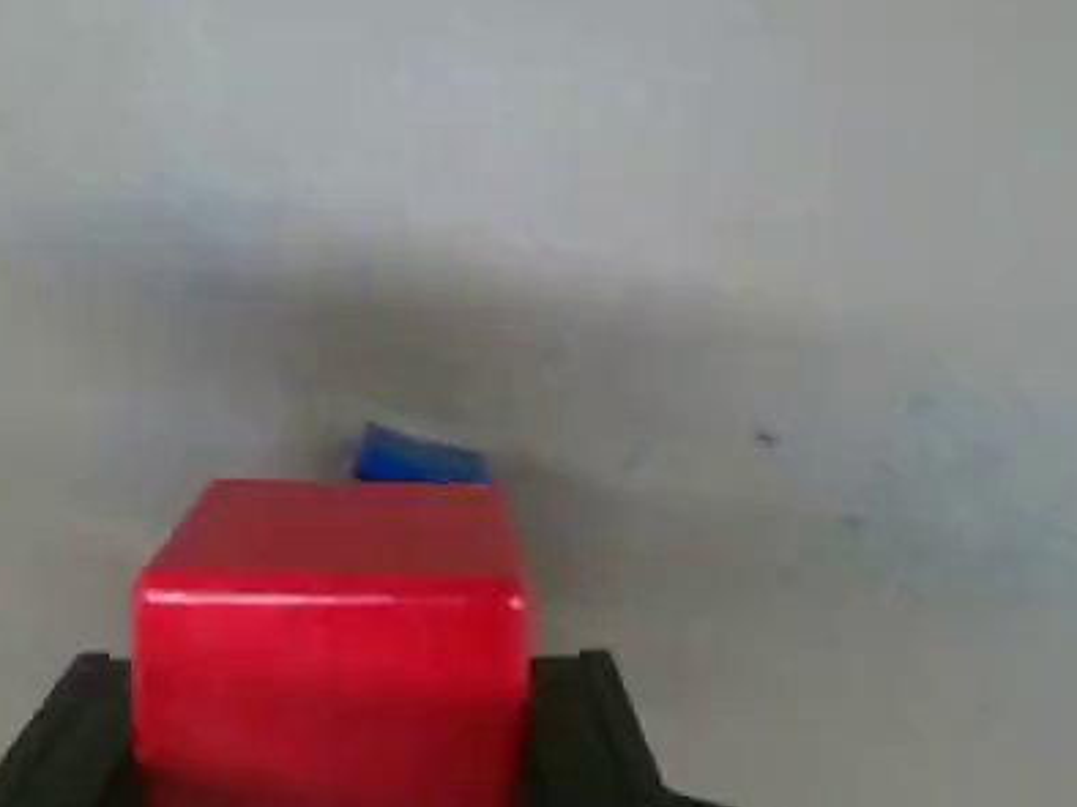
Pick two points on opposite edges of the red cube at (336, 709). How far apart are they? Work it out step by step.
True size ~ 4.5 cm
Opposite edges: (135, 705), (523, 714)
Size in pixels = sqrt((523 - 135)**2 + (714 - 705)**2) = 388 px
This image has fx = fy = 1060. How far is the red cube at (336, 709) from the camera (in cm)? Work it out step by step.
Distance = focal length * true size / size in pixels = 1060 * 4.5 / 388 = 12.3 cm
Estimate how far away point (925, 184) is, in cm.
25.4
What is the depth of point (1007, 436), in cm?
26.3
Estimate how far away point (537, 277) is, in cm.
25.7
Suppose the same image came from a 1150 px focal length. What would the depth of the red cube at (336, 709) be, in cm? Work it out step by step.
Distance = focal length * true size / size in pixels = 1150 * 4.5 / 388 = 13.3 cm
